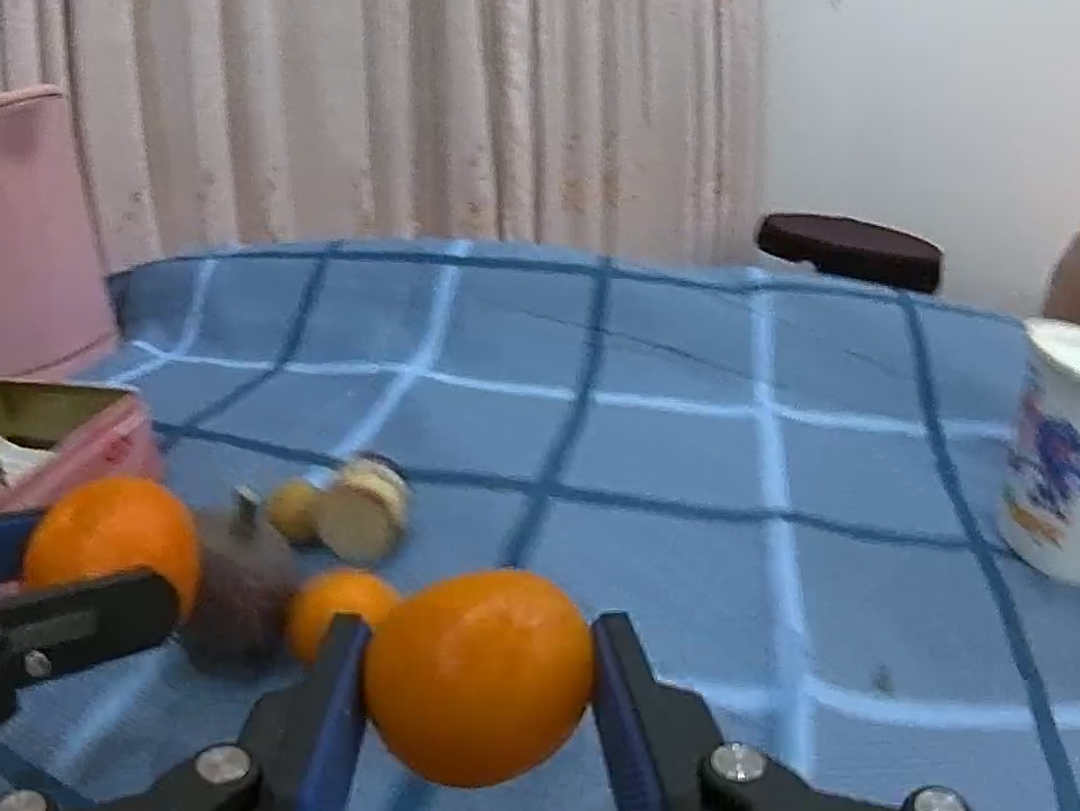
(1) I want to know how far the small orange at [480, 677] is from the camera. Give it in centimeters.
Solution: 10.1
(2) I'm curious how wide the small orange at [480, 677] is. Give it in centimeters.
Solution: 3.8
